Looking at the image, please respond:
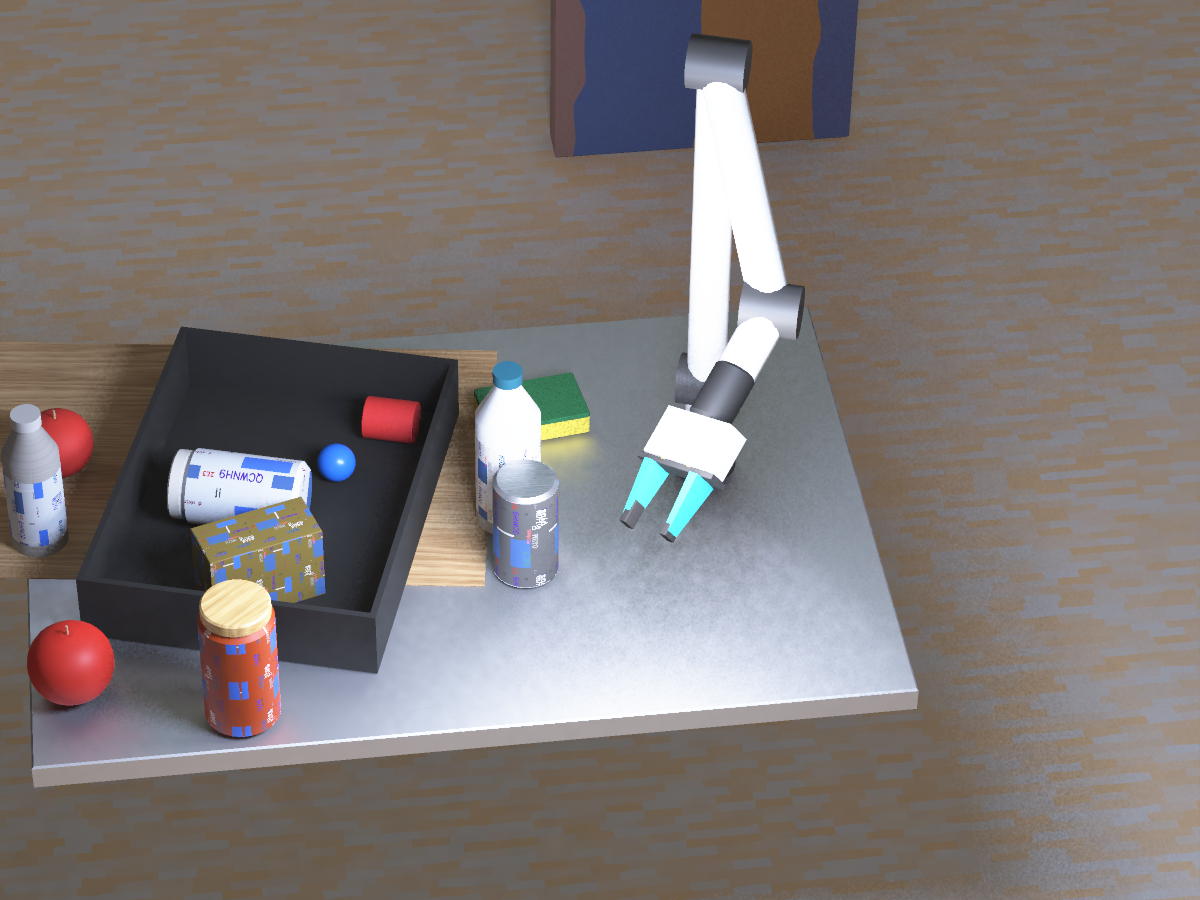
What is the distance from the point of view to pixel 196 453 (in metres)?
3.659

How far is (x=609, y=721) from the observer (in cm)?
350.1

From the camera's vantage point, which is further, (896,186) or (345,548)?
(896,186)

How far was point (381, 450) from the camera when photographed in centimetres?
378.3

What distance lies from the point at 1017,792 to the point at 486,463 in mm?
988

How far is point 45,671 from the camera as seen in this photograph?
11.325 feet

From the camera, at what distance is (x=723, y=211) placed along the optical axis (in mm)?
3535

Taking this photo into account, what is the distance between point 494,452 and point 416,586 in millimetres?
158

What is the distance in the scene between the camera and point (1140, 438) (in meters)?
4.791

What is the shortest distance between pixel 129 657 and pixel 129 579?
108mm

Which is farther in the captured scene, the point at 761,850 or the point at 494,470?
the point at 761,850

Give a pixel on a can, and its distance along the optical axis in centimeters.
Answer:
[525, 523], 356.9 centimeters

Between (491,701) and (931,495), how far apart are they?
4.327ft

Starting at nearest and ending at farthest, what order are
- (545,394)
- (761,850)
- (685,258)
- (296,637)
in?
(296,637) → (545,394) → (761,850) → (685,258)

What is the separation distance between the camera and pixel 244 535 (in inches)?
139.90

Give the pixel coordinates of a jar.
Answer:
(231, 484)

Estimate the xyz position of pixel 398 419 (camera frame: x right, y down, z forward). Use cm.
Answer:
(-21.1, -3.2, 376.3)

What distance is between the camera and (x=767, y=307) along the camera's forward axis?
3431mm

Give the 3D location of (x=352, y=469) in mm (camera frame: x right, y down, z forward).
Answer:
(-257, 20, 3731)
